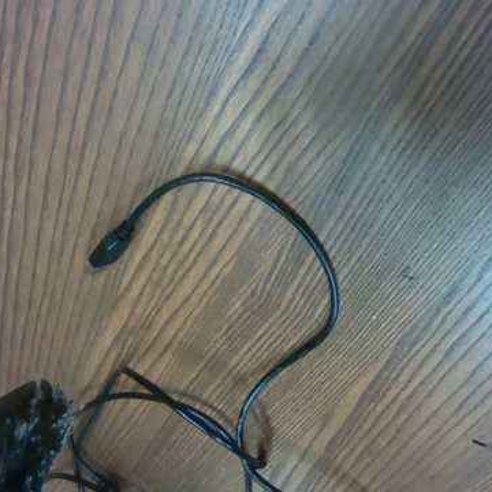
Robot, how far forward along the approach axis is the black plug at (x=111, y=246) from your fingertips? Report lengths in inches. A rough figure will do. 7 in from the fingertips.
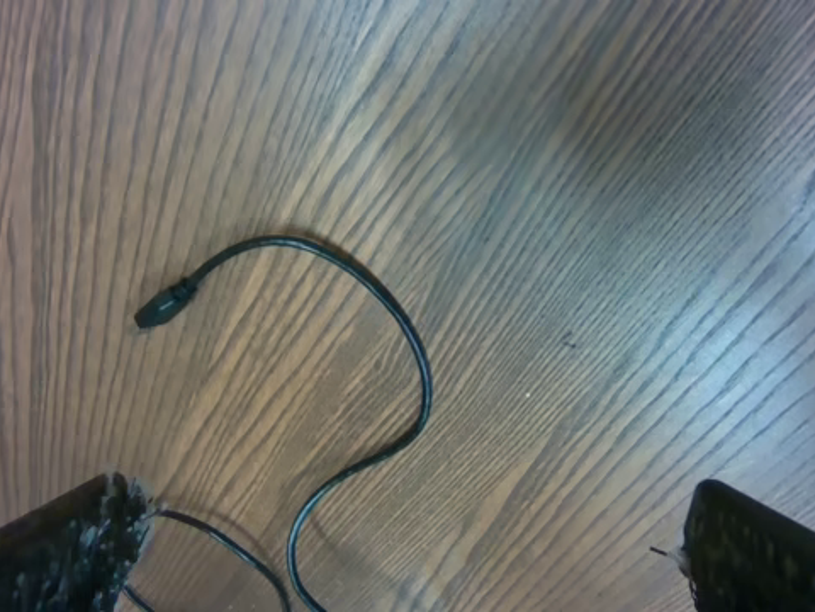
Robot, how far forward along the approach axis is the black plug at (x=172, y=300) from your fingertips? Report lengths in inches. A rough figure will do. 7 in from the fingertips.
